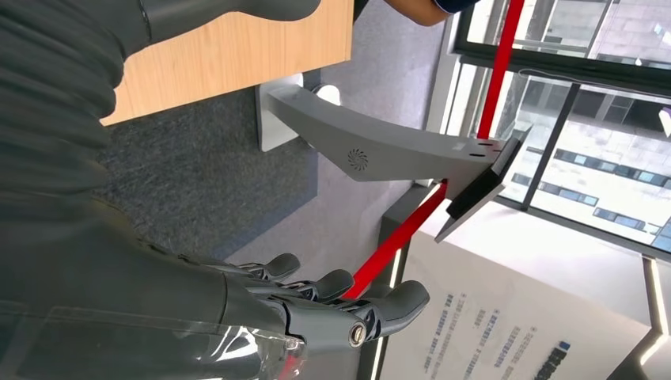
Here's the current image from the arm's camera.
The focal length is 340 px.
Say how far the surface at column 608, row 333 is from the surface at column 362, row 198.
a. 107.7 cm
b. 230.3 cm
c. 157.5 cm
b. 230.3 cm
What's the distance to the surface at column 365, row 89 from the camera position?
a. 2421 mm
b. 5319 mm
a. 2421 mm
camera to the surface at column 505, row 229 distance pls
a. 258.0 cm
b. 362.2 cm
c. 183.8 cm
b. 362.2 cm
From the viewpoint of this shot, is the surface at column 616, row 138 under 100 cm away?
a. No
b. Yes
a. No
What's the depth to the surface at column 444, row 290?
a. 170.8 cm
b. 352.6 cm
b. 352.6 cm
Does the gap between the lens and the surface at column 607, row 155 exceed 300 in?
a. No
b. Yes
a. No
